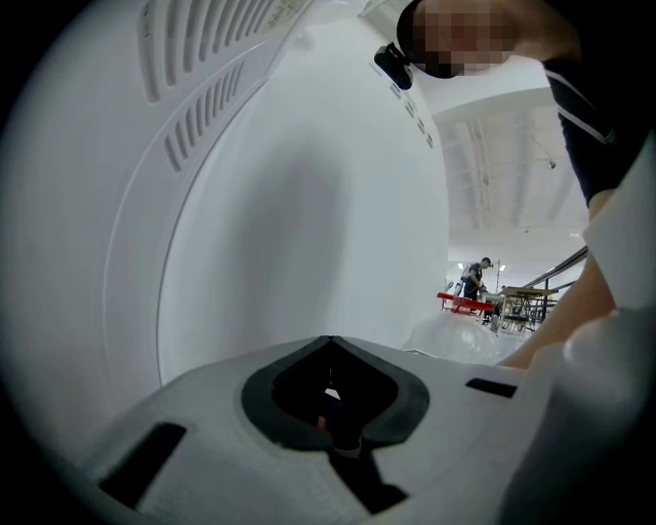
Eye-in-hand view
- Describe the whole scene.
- A wide-angle view looks out from beside smooth white curved panels, with a pale surface holding a black-rimmed opening in front. A person in a dark top and cap leans in at the upper right, with an arm reaching down. In the background is a bright white room where another person stands near some tables and a red piece of furniture.
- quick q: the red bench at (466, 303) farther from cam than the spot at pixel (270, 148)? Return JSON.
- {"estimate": true}
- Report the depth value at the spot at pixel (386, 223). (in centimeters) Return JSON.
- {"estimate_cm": 37.0}
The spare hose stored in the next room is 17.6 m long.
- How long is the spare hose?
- 17.6 m
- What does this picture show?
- It shows a fisheye view of large white curved panels with a person leaning in from the upper right and a bright workspace behind.
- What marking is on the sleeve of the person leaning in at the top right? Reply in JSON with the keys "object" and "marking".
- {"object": "dark sleeve", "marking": "light stripe"}
